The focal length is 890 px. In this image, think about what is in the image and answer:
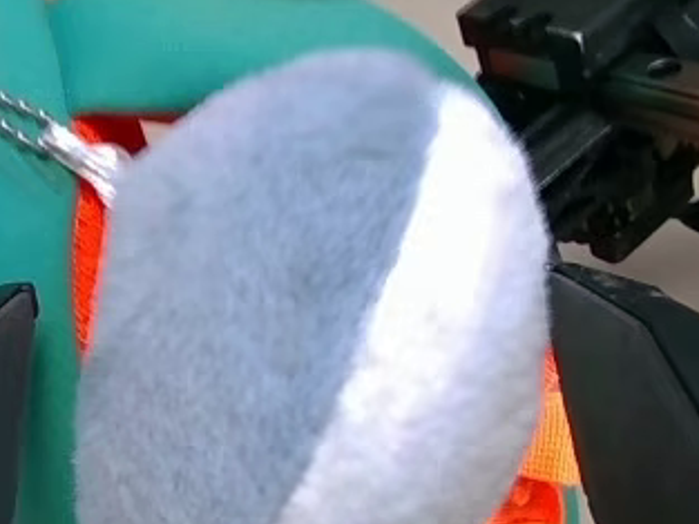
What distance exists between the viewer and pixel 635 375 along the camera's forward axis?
0.327 feet

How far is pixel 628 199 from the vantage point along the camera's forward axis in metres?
0.230

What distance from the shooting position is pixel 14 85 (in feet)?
0.517

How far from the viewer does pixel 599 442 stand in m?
0.107

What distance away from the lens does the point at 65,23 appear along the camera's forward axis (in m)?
0.178

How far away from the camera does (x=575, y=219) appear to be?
22.6 cm

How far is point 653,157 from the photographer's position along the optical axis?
221mm

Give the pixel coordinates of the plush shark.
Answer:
(289, 337)
